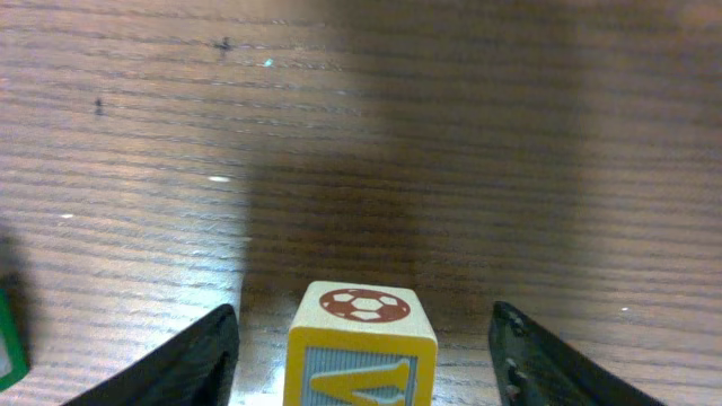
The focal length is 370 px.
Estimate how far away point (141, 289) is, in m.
0.102
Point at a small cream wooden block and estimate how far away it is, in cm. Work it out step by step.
Position in the image: (362, 338)
Edges: (289, 342), (437, 351)
Size in the image = √((437 − 289)² + (351 − 342)²) = 148 px
Actual size ≈ 2.9 cm
Depth = focal length × actual size ÷ size in the image = 370 × 2.9 ÷ 148 = 7.2 cm
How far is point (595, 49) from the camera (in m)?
0.096
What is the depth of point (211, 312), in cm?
8.5
